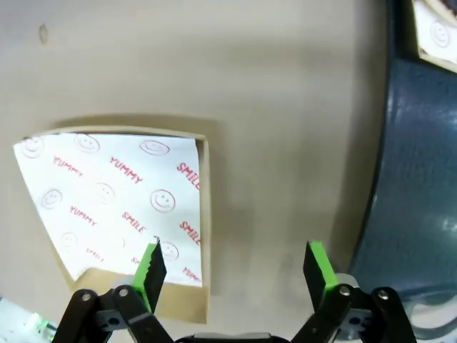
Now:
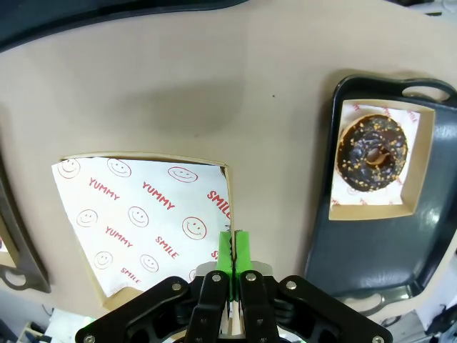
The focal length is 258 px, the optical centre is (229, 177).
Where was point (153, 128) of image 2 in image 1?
out of view
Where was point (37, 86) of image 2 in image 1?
out of view
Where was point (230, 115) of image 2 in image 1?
out of view
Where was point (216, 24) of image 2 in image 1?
out of view
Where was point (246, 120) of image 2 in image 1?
out of view
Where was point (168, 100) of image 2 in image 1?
out of view
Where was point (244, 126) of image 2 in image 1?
out of view
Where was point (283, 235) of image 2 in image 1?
[313, 135]
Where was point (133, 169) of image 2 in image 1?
moved
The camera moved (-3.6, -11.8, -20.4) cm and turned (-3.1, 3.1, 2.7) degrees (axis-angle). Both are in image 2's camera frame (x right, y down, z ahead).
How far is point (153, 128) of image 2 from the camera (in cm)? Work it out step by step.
Match in image 1: out of view, so can't triangulate
Depth by eye ≈ 29.4 cm
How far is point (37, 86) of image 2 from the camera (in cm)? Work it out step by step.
Match in image 1: out of view, so can't triangulate
Depth by eye ≈ 26.8 cm
